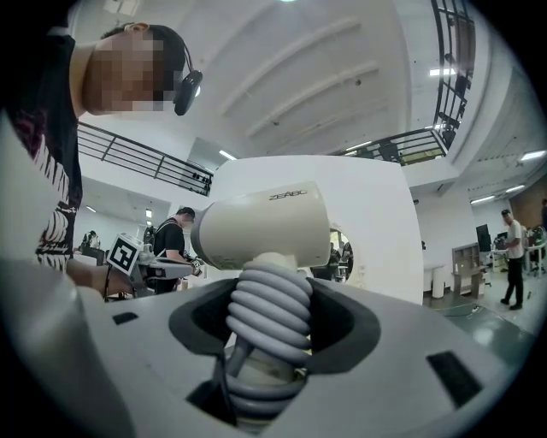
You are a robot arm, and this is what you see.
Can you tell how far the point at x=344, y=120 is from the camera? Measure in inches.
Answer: ~155 inches
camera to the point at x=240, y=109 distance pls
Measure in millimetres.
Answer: ~3842 millimetres
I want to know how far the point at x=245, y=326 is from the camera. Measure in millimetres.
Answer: ~67 millimetres
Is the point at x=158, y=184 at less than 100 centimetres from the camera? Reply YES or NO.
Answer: NO
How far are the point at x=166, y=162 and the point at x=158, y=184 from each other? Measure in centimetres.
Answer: ~68 centimetres
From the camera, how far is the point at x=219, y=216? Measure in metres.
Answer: ~0.11 metres
